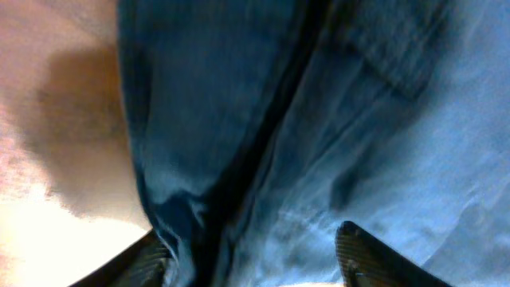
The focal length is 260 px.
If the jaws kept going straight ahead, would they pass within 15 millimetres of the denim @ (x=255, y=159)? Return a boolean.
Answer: false
